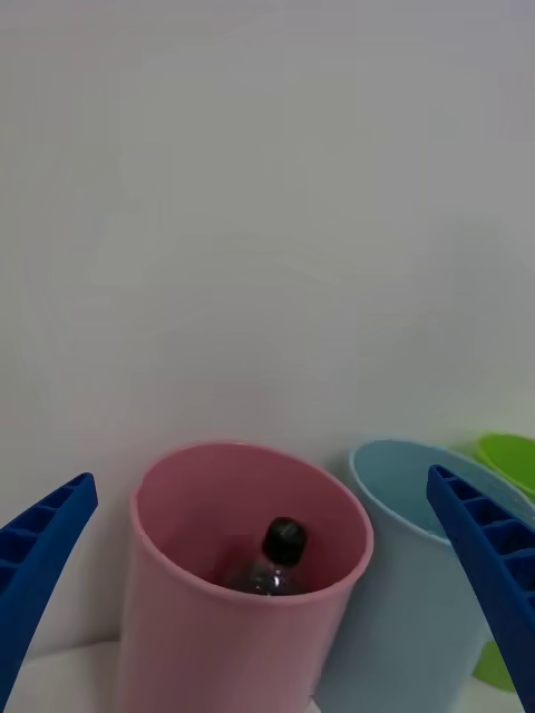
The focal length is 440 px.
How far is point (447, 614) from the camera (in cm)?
33.0
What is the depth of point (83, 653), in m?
0.40
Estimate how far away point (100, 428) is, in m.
0.34
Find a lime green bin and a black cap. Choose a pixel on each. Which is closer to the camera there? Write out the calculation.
Lime green bin: pixel (515, 459), depth ≈ 51.3 cm
Black cap: pixel (283, 540), depth ≈ 33.4 cm
Depths: 33.4 < 51.3
Closer: black cap
